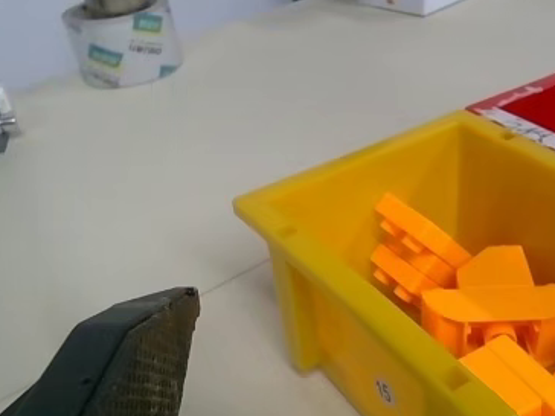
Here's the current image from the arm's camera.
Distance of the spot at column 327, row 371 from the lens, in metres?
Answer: 0.245 m.
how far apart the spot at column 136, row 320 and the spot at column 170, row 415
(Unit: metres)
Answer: 0.016 m.
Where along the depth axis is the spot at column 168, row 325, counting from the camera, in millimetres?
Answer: 91 mm.
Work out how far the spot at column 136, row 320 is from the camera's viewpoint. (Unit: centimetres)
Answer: 8.3 cm.
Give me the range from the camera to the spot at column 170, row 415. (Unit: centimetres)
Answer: 8.8 cm.
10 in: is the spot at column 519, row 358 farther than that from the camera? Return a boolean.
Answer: False
